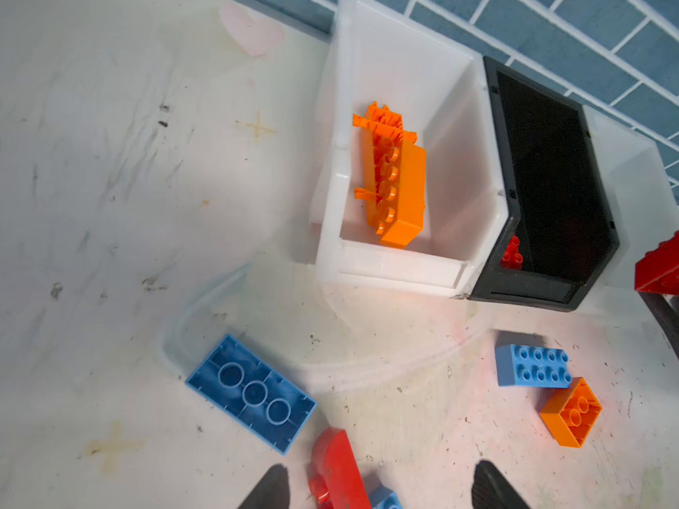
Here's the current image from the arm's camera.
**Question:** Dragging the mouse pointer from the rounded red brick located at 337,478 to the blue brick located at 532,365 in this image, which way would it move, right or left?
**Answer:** right

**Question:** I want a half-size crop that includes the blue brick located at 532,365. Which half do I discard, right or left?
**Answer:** left

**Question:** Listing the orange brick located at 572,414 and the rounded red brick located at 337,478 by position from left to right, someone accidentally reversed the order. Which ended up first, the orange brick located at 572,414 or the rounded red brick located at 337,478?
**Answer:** the orange brick

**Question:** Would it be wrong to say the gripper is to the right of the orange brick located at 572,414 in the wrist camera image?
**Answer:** yes

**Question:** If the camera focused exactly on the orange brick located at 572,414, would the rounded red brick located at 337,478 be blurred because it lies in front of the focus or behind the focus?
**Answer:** in front of the focus

